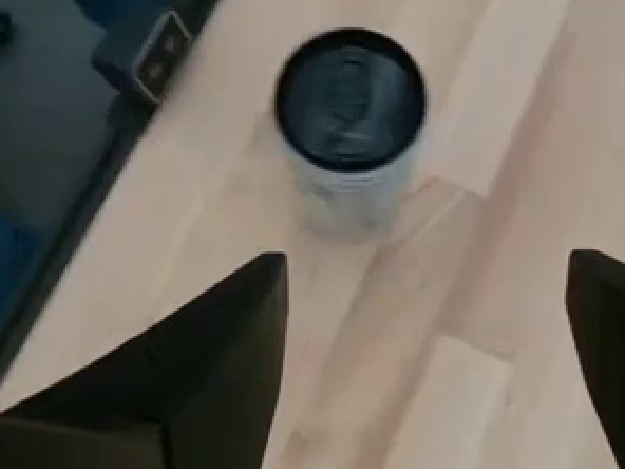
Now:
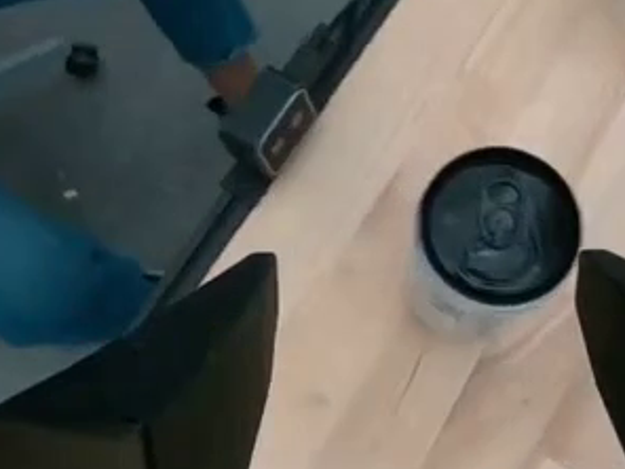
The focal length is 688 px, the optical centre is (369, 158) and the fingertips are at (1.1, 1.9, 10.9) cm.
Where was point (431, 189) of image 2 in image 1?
[285, 76]
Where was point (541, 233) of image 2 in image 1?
[390, 102]
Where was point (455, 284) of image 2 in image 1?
[320, 163]
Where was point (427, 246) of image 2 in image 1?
[287, 131]
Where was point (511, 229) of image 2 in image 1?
[362, 103]
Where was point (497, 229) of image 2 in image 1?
[349, 104]
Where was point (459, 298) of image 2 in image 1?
[327, 177]
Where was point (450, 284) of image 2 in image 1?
[316, 164]
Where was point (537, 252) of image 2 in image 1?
[389, 119]
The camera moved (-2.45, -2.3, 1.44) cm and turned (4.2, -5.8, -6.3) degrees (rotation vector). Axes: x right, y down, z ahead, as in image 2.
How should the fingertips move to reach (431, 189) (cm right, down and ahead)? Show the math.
Same point in image 1: (285, 76)
Lens distortion: small
With the camera's turn undone = (285, 76) rotated by (-4.2, 5.8, 6.3) degrees = (362, 122)
Disparity in x = 362 − 431 = -69 px
Pixels from centre = 362 − 369 = -7 px
Depth = (focal length × move right − pixels from centre × move ahead) ÷ disparity = (688 × (-2.45) − (-7) × 1.44) ÷ (-69) = (-1685.6 − (-10.08)) ÷ (-69) = -1675.52 ÷ (-69) = 24.3 cm
Right of the camera = (x − centre x) × depth ÷ focal length = (431 − 369) × 24.3 ÷ 688 = 2.2 cm
Down from the camera = (y − centre y) × depth ÷ focal length = (189 − 158) × 24.3 ÷ 688 = 1.1 cm
Offset = (right, down, depth) − fingertips = (2.2, 1.1, 24.3) − (1.1, 1.9, 10.9) = (1.1, -0.8, 13.4) cm
Between the fingers? no
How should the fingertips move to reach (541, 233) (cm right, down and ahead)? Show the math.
Same point in image 1: (390, 102)
Lens distortion: small
With the camera's turn undone = (390, 102) rotated by (-4.2, 5.8, 6.3) degrees = (463, 159)
Disparity in x = 463 − 541 = -78 px
Pixels from centre = 463 − 369 = 94 px
Depth = (focal length × move right − pixels from centre × move ahead) ÷ disparity = (688 × (-2.45) − 94 × 1.44) ÷ (-78) = (-1685.6 − 135.36) ÷ (-78) = -1820.96 ÷ (-78) = 23.3 cm
Right of the camera = (x − centre x) × depth ÷ focal length = (541 − 369) × 23.3 ÷ 688 = 5.8 cm
Down from the camera = (y − centre y) × depth ÷ focal length = (233 − 158) × 23.3 ÷ 688 = 2.5 cm
Offset = (right, down, depth) − fingertips = (5.8, 2.5, 23.3) − (1.1, 1.9, 10.9) = (4.7, 0.6, 12.4) cm
Between the fingers? no
